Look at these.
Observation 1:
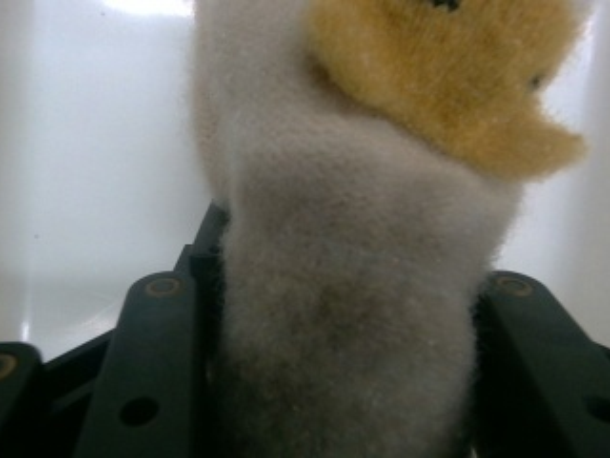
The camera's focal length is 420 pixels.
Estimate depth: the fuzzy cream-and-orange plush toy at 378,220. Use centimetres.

6.3 centimeters

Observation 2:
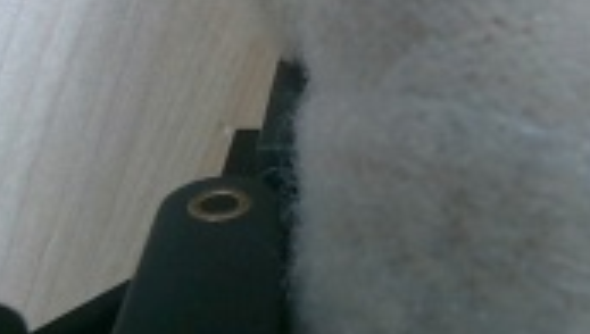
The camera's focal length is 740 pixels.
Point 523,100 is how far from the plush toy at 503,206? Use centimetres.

0.9 centimeters

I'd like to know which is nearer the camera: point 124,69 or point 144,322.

point 144,322

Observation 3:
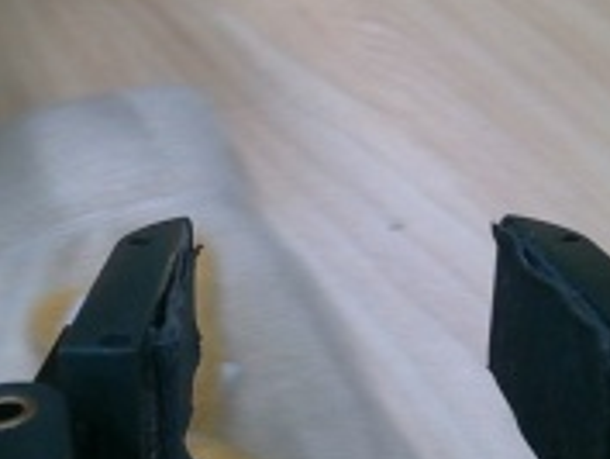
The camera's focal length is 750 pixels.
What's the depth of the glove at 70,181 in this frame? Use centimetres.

17.9 centimeters

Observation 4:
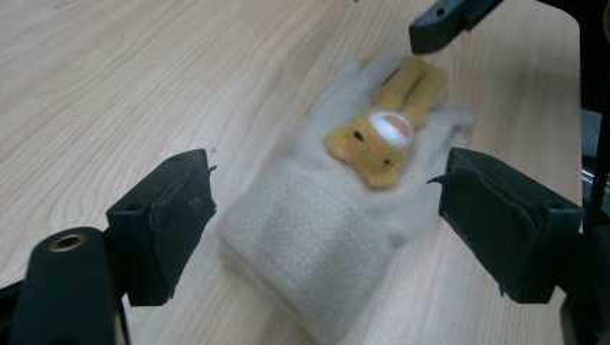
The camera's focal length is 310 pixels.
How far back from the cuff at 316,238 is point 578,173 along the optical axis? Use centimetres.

9.5 centimeters

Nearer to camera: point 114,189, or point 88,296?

point 88,296

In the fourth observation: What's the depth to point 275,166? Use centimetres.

15.9 centimeters

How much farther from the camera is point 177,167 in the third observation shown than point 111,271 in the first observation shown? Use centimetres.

5.7 centimeters

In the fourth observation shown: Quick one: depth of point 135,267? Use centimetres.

6.9 centimeters

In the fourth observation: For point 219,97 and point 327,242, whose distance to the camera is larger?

point 219,97

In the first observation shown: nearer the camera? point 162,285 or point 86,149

point 162,285

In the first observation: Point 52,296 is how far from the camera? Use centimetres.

12.2 centimeters

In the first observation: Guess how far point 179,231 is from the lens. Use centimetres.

12.9 centimeters

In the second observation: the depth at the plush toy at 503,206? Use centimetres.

6.3 centimeters

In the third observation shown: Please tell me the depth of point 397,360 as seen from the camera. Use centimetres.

20.0 centimeters

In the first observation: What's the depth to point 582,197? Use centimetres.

15.7 centimeters

